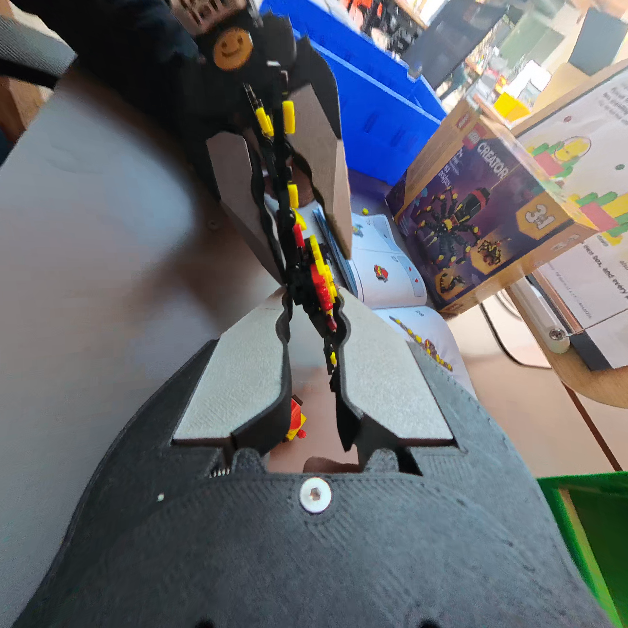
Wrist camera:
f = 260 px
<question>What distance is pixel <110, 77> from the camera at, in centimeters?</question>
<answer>24.5</answer>
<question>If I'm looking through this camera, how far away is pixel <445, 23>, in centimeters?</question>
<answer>123.2</answer>
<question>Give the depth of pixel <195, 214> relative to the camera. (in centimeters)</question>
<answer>22.6</answer>
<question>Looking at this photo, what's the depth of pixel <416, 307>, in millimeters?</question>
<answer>291</answer>
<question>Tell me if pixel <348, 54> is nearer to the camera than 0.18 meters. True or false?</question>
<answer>False.</answer>
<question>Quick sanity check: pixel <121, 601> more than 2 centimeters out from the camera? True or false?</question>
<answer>True.</answer>
